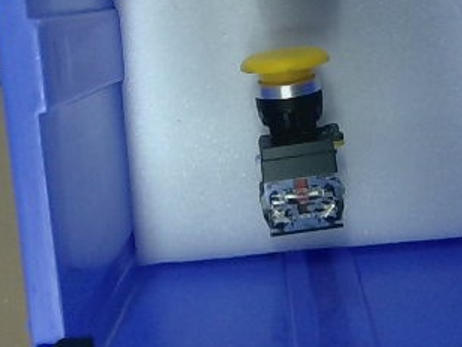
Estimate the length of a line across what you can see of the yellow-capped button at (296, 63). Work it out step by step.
True size ≈ 3.5 cm
Edges: (246, 72), (327, 59)
Size in pixels = sqrt((327 - 246)^2 + (72 - 59)^2) = 82 px
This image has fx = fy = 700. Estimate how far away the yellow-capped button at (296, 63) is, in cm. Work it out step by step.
Depth = focal length * true size / size in pixels = 700 * 3.5 / 82 = 29.9 cm
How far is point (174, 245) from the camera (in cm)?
33.5
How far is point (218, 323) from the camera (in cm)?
28.4
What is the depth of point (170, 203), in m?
0.332
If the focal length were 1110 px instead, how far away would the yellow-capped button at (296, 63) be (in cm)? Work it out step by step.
Depth = focal length * true size / size in pixels = 1110 * 3.5 / 82 = 47.4 cm
